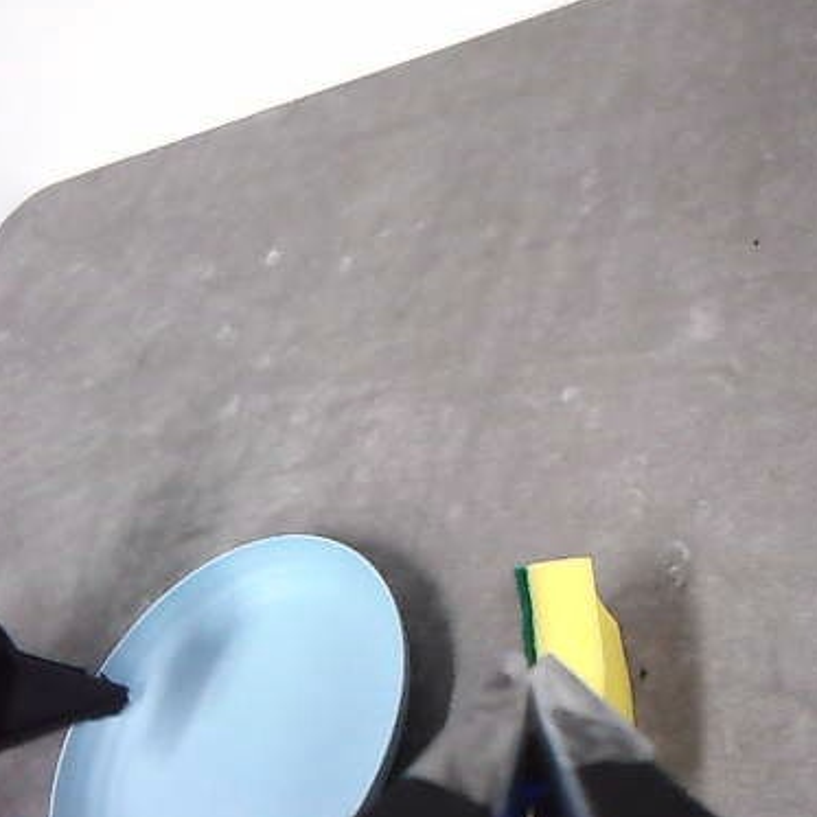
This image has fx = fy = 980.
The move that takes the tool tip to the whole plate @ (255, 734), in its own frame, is 0.131 metres to the left, 0.204 metres down and 0.283 metres forward.
